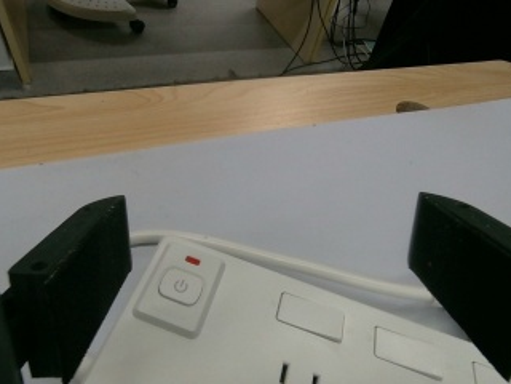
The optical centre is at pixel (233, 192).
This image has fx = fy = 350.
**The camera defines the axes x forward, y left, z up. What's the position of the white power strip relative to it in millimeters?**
(146, 4, -55)

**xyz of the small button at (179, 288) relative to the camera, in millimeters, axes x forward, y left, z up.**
(150, 23, -42)

